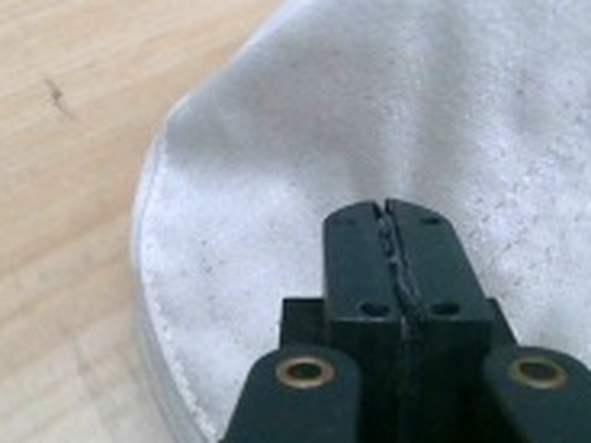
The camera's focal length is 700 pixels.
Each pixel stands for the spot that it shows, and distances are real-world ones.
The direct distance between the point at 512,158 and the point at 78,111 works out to 10.9 cm.
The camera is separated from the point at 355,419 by 6.5 cm.
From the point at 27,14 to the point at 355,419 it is 17.2 cm.
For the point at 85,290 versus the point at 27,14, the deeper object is the point at 27,14.
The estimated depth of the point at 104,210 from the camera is 16.7 cm.
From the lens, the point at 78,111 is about 18.1 cm away.
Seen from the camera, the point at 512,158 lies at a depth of 16.2 cm.
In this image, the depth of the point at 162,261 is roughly 15.8 cm.
